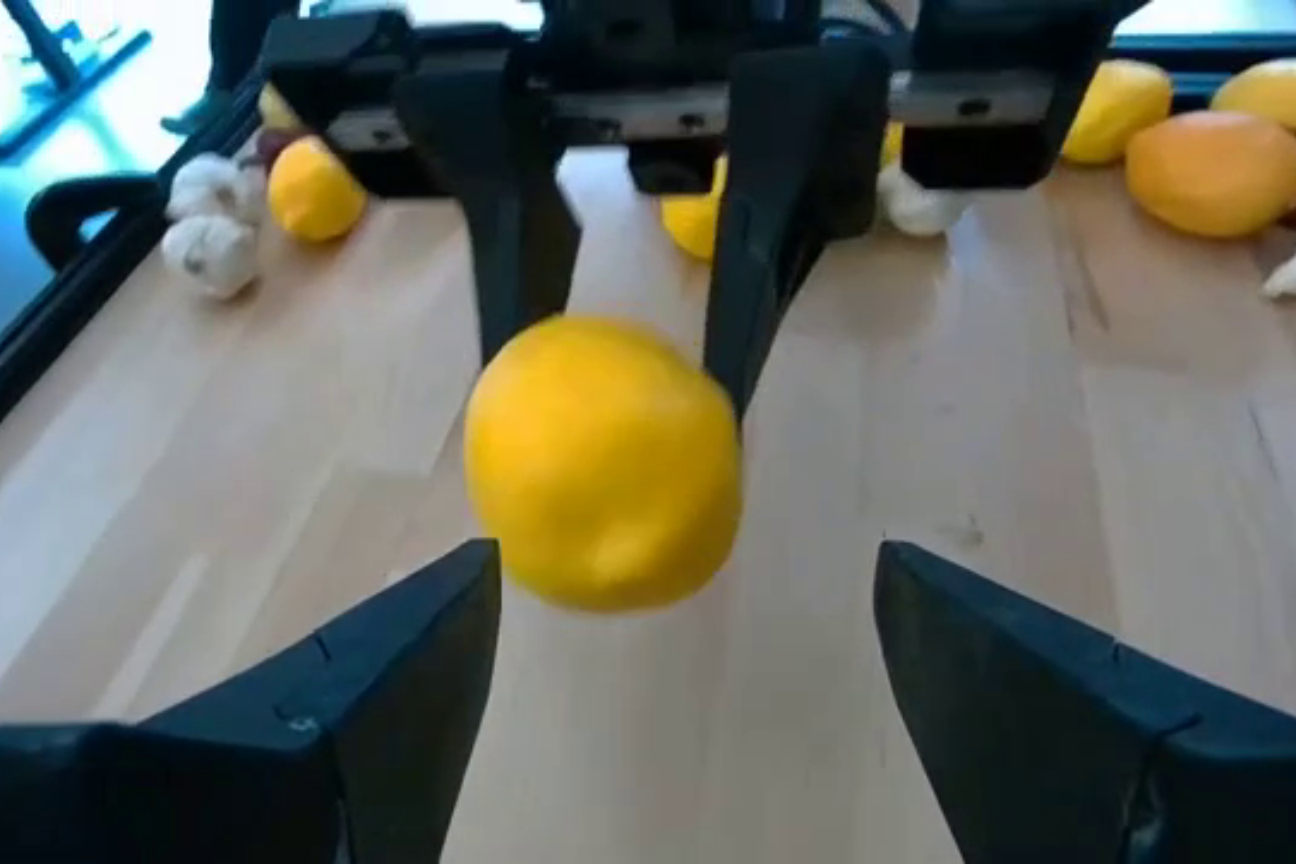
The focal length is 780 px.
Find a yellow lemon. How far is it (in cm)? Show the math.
Pixel: (598, 428)
Edges: (602, 320), (602, 610)
Size in the image = 610 - 320 = 290 px
Actual size ≈ 4.8 cm
Depth = focal length × actual size / size in the image = 780 × 4.8 / 290 = 12.9 cm
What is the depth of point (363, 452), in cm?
36.4
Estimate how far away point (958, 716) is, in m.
0.09
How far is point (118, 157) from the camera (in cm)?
226.9
